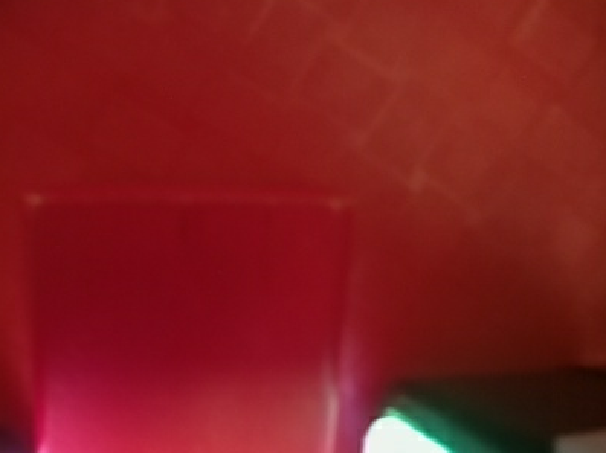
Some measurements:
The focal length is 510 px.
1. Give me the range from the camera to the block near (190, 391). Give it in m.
about 0.065 m
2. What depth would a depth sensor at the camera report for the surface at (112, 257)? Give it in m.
about 0.061 m
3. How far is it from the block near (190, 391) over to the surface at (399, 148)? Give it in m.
about 0.042 m
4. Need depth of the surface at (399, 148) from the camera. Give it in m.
about 0.068 m
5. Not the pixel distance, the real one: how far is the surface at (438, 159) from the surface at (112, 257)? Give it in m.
about 0.044 m
